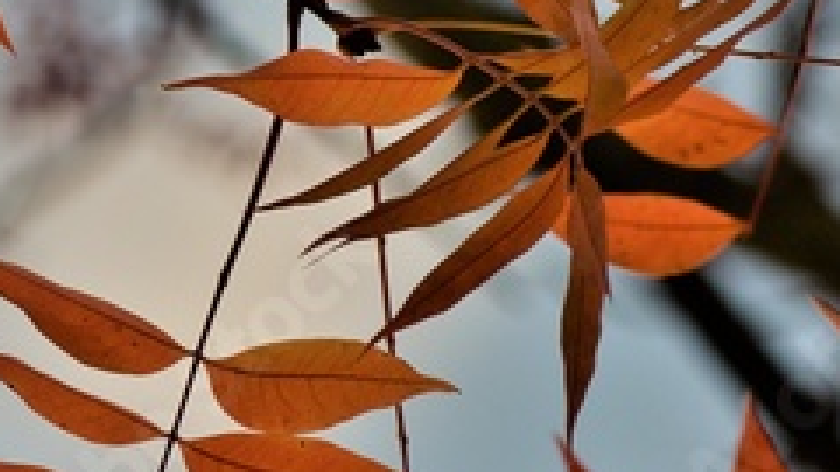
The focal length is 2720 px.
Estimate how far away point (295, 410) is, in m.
0.56
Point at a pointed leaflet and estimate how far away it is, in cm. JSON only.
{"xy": [337, 89], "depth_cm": 54.4}
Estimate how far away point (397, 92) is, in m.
0.55
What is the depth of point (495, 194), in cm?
53.0
